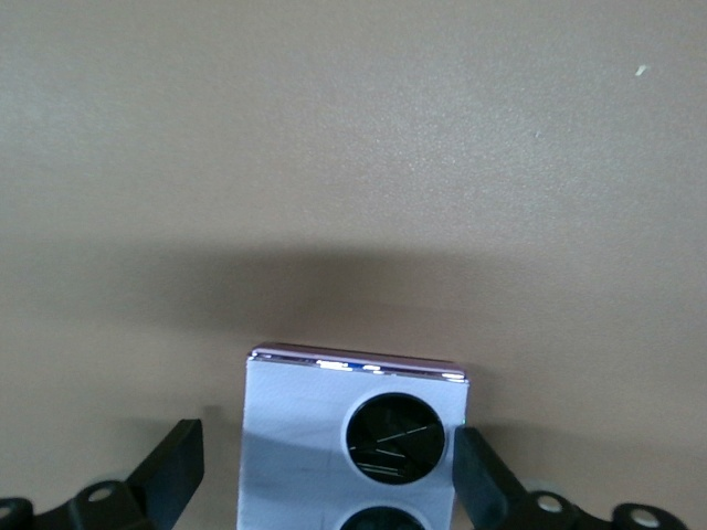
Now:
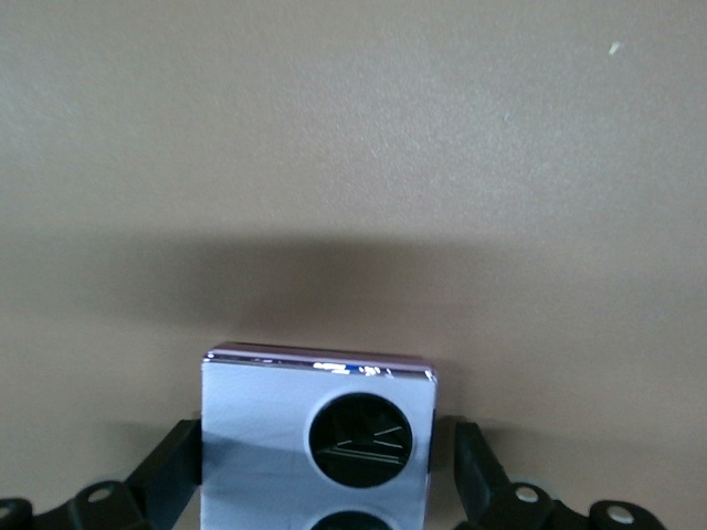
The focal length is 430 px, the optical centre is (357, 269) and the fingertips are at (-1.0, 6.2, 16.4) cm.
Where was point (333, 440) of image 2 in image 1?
[368, 438]
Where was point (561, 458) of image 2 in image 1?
[587, 459]
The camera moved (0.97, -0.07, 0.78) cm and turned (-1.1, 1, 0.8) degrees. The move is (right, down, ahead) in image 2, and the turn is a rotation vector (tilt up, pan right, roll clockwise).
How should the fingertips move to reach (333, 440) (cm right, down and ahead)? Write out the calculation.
Match in image 1: (368, 438)
Lens distortion: small
With the camera's turn undone = (368, 438) rotated by (1.1, -1, -0.8) degrees = (363, 428)
Shift in x = 363 - 333 = 30 px
Pixels from centre = 363 - 357 = 6 px
Depth = (focal length * move right - pixels from centre * move ahead) / shift = (430 * 0.97 - 6 * 0.78) / 30 = (417.1 - 4.68) / 30 = 412.42 / 30 = 13.7 cm
Right of the camera = (x - centre x) * depth / focal length = (333 - 357) * 13.7 / 430 = -0.8 cm
Down from the camera = (y - centre y) * depth / focal length = (440 - 269) * 13.7 / 430 = 5.4 cm
From the fingertips = (right, down, depth) - fingertips = (-0.8, 5.4, 13.7) - (-1.0, 6.2, 16.4) = (0.2, -0.8, -2.7) cm
Would closing now pinch that exact spot? maybe
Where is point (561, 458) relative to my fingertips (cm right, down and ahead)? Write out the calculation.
Match in image 1: (587, 459)
Lens distortion: small
With the camera's turn undone = (587, 459) rotated by (1.1, -1, -0.8) degrees = (578, 444)
Shift in x = 578 - 561 = 17 px
Pixels from centre = 578 - 357 = 221 px
Depth = (focal length * move right - pixels from centre * move ahead) / shift = (430 * 0.97 - 221 * 0.78) / 17 = (417.1 - 172.38) / 17 = 244.72 / 17 = 14.4 cm
Right of the camera = (x - centre x) * depth / focal length = (561 - 357) * 14.4 / 430 = 6.8 cm
Down from the camera = (y - centre y) * depth / focal length = (458 - 269) * 14.4 / 430 = 6.3 cm
From the fingertips = (right, down, depth) - fingertips = (6.8, 6.3, 14.4) - (-1.0, 6.2, 16.4) = (7.8, 0.1, -2.0) cm
Would closing now pinch that exact spot? no
